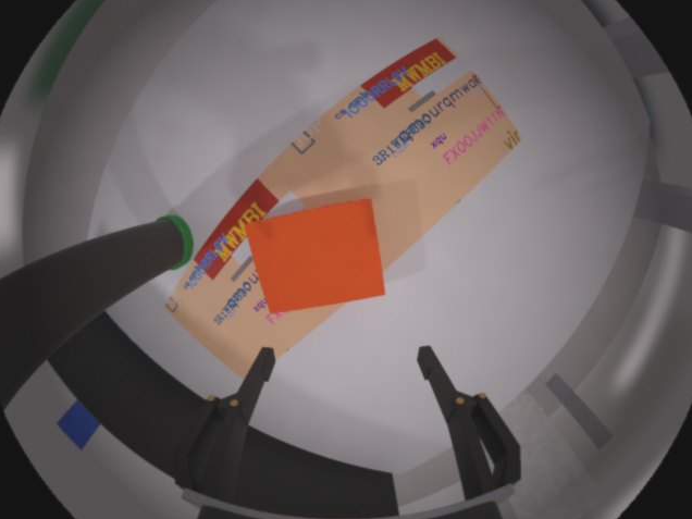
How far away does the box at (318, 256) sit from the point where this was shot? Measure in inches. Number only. 11.5
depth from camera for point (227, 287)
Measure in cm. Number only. 33.7
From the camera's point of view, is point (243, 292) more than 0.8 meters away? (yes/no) No
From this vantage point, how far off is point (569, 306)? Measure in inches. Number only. 14.9
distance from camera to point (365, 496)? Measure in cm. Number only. 44.3
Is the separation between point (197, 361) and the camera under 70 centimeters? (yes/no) Yes
